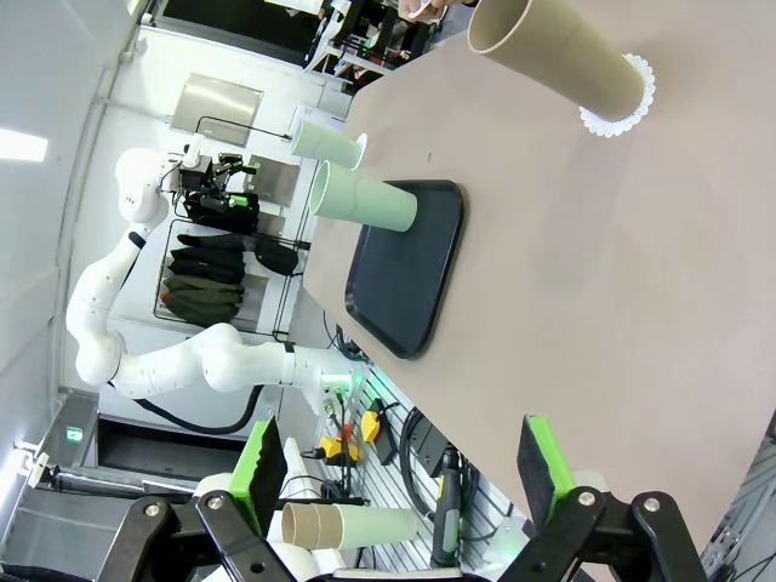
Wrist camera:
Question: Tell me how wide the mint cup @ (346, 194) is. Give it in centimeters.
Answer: 7.1

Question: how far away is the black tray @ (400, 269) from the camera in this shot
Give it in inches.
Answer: 28.0

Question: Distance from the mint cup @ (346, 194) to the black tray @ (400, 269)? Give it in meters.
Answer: 0.156

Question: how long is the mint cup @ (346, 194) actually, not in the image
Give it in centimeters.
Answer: 17.1

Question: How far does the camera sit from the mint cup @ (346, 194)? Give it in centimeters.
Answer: 63.0

